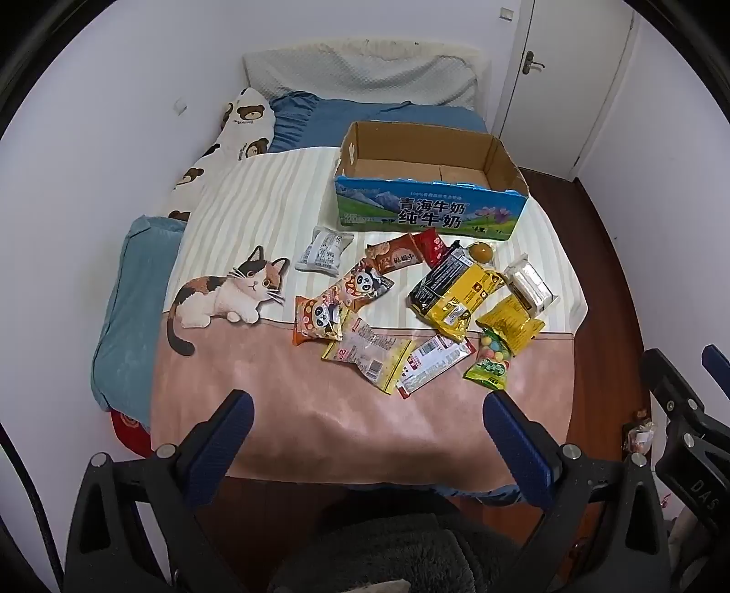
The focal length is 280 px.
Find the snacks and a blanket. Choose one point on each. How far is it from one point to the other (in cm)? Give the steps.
Snacks: pixel (412, 306), depth: about 41.1 cm
Blanket: pixel (274, 411), depth: about 37.7 cm
Gap across the image: about 25.4 cm
Depth gap = 41.1 - 37.7 = 3.4 cm
Distance = sqrt(gap across the image^2 + depth gap^2) = sqrt(25.4^2 + 3.4^2) = 25.6 cm
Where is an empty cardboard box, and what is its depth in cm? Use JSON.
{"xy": [428, 208], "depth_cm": 41.0}
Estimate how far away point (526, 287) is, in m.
0.395
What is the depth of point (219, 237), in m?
0.497
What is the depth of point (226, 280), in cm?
44.9
